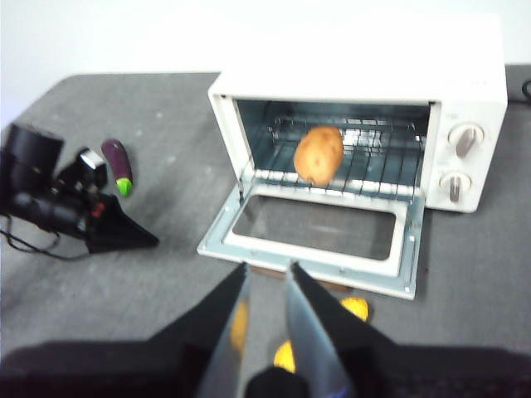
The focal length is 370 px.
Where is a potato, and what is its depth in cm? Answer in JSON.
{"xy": [318, 157], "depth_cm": 49.1}
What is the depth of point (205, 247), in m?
0.532
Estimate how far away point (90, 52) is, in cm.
104.2
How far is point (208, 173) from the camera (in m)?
0.705
